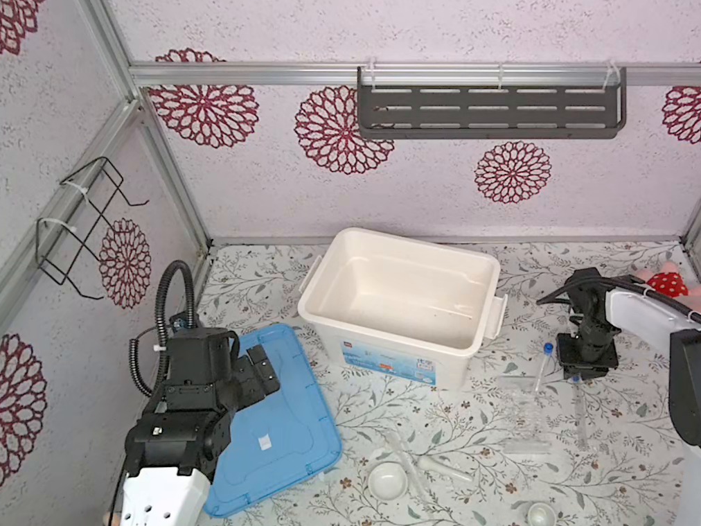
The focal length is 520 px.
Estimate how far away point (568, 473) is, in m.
0.89
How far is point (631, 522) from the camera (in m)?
0.83
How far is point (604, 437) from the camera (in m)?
0.93
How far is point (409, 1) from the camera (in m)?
0.86
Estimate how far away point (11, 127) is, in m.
0.70
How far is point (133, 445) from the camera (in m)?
0.49
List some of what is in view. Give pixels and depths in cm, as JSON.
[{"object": "white plastic storage bin", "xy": [376, 305], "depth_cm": 111.6}, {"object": "white round dish small", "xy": [542, 517], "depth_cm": 82.9}, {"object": "white round dish large", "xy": [388, 480], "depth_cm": 86.5}, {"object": "clear glass test tube", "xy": [429, 464], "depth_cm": 88.4}]
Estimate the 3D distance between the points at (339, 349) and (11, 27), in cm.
66.7
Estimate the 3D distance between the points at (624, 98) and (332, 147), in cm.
58.0
